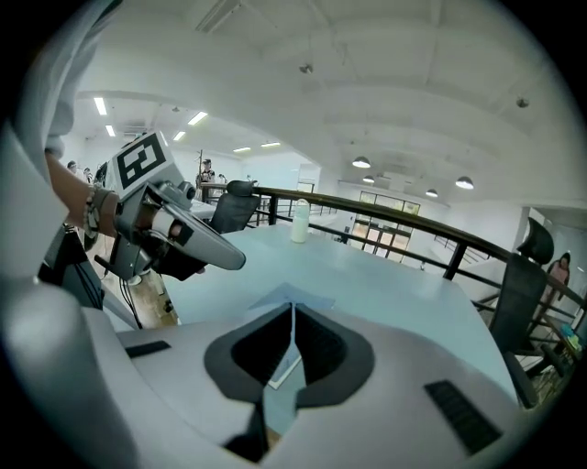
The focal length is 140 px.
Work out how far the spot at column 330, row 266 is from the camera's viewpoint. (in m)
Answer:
0.519
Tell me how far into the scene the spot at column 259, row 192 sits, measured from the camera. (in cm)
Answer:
119.9
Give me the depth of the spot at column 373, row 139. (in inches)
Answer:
152.1
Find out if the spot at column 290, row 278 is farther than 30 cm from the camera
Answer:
Yes
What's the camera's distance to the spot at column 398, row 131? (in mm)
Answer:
2986
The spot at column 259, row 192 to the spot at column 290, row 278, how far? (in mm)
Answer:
996
